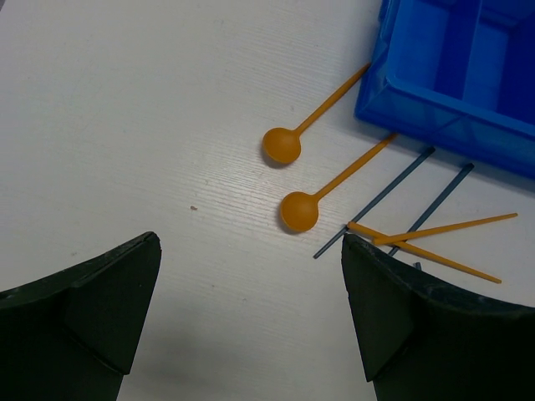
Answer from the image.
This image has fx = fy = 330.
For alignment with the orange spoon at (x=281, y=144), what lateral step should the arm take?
Roughly 2.4 cm to the right for the orange spoon at (x=281, y=144).
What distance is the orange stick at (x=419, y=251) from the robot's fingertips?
The gap is 26.5 cm.
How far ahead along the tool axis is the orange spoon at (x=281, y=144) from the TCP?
17.7 cm or so.
